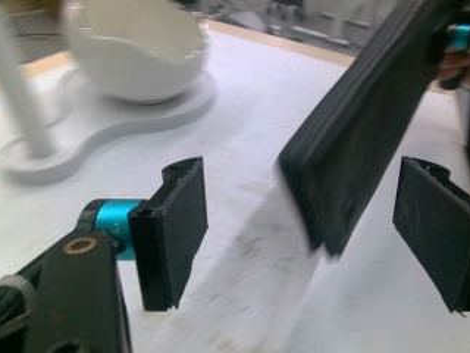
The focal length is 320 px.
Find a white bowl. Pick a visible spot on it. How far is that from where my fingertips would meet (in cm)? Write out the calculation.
Where the fingertips would meet: pixel (300, 197), depth ≈ 11.4 cm
White bowl: pixel (149, 66), depth ≈ 29.1 cm
Forward = object depth - fingertip depth = 29.1 - 11.4 = 17.7 cm
Right of the fingertips ≈ -12.3 cm
Down from the fingertips ≈ -10.8 cm
Total distance = √(forward² + right² + down²) = √(17.7² + (-12.3)² + (-10.8)²) = 24.1 cm
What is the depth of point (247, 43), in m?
0.56
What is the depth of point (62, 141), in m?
0.28
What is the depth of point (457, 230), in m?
0.08
